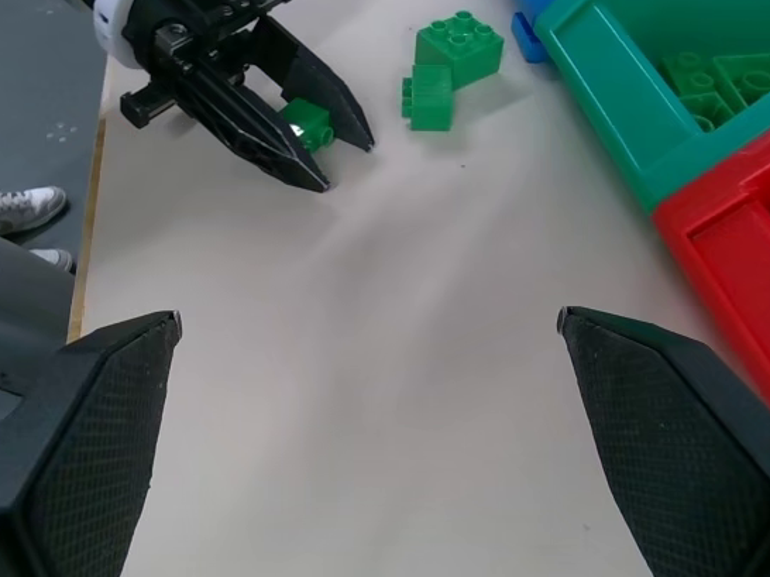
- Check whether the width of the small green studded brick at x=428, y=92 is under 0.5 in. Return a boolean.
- false
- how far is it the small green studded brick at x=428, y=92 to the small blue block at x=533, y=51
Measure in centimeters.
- 7 cm
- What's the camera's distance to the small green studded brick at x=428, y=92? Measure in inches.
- 11 in
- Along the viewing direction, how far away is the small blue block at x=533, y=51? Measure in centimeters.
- 29 cm
